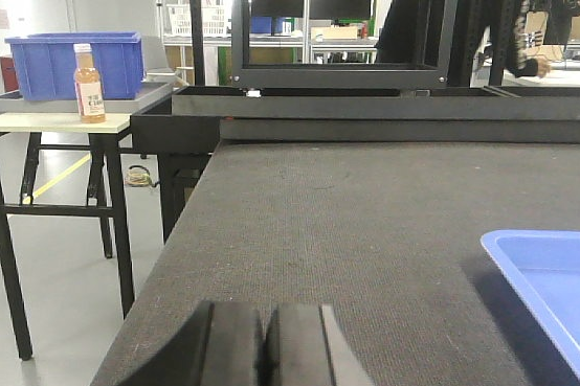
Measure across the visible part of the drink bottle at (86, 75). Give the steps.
Real size: about 16.7 cm
Opposite edges: (82, 45), (93, 123)
Size in the image = sqrt((93 - 82)^2 + (123 - 45)^2) = 79 px
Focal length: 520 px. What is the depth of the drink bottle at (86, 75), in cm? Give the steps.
Distance = focal length * real size / size in the image = 520 * 16.7 / 79 = 109.9 cm
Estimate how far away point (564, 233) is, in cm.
47.4
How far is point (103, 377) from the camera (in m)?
0.35
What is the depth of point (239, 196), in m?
0.70
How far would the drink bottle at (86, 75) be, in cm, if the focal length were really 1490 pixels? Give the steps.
Distance = focal length * real size / size in the image = 1490 * 16.7 / 79 = 315.0 cm
